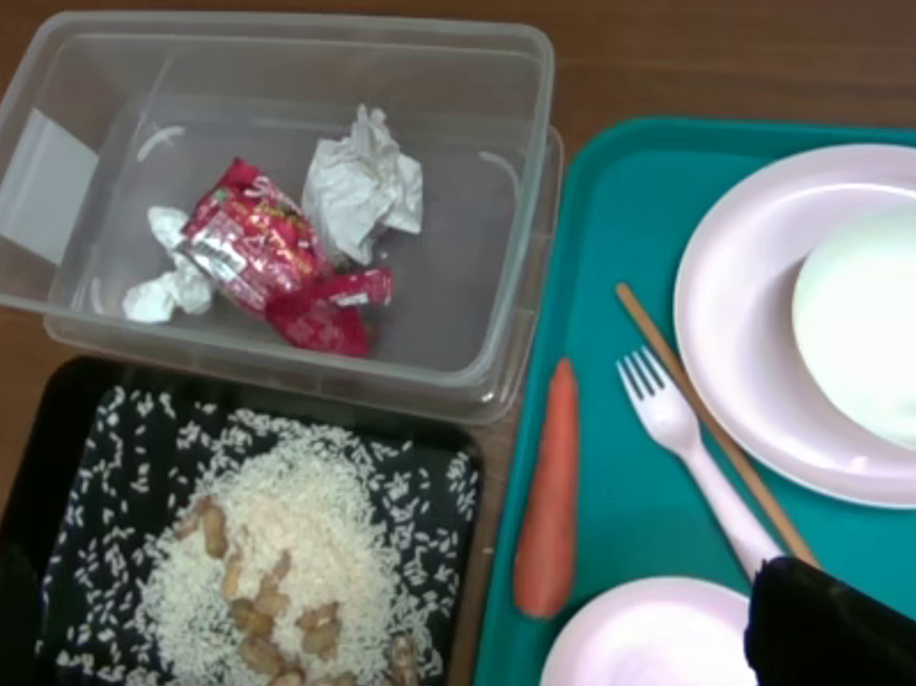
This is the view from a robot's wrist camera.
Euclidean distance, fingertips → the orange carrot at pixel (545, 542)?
11.3 inches
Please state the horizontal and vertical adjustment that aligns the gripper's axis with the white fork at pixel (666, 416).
right by 5.5 inches, then down by 5.5 inches
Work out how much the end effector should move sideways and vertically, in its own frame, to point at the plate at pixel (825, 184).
right by 9.0 inches, then down by 1.4 inches
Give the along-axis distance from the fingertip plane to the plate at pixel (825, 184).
12.5 inches
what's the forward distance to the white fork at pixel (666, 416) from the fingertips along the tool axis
10.0 inches
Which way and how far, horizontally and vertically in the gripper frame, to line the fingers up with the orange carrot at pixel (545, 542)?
right by 2.8 inches, then down by 7.2 inches
